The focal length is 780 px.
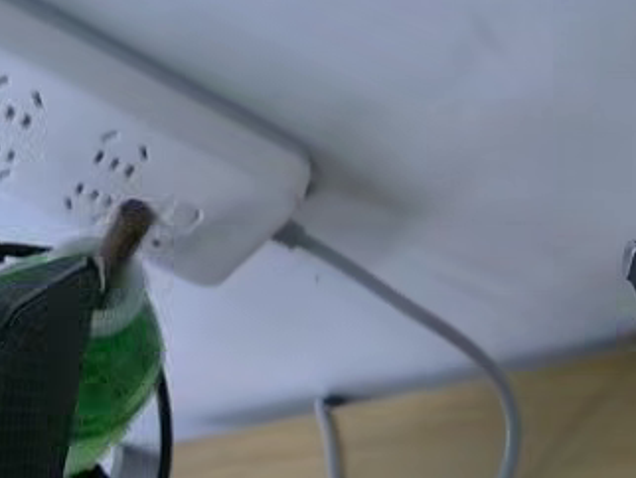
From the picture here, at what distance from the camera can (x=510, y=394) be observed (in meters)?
0.40

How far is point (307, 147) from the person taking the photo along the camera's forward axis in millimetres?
308

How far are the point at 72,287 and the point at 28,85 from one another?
21.0cm

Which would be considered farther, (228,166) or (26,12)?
(228,166)

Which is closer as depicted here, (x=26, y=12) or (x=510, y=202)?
(x=26, y=12)

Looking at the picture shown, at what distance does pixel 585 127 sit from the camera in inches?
10.22

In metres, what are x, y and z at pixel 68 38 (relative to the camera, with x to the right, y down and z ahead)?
(-0.086, -0.069, 0.260)

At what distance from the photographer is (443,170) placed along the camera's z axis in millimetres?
305

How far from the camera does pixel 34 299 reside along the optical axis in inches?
3.20

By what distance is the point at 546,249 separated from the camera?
333 millimetres

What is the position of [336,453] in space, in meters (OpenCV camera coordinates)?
(0.012, 0.138, 0.508)

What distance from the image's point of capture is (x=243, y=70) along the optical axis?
0.923ft

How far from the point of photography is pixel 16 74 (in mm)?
275

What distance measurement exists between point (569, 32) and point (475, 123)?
0.06 meters

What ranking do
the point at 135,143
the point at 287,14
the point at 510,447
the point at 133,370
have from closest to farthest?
the point at 133,370, the point at 287,14, the point at 135,143, the point at 510,447

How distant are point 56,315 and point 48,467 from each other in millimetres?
16

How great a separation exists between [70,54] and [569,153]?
0.18 m

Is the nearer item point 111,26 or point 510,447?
point 111,26

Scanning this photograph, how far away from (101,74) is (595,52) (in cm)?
16.4

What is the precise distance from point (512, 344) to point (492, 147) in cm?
15.9

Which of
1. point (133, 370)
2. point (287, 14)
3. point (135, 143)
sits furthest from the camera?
point (135, 143)

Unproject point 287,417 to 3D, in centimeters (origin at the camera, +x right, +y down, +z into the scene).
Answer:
(-2.3, 13.5, 59.4)

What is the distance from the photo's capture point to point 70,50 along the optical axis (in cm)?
26.3
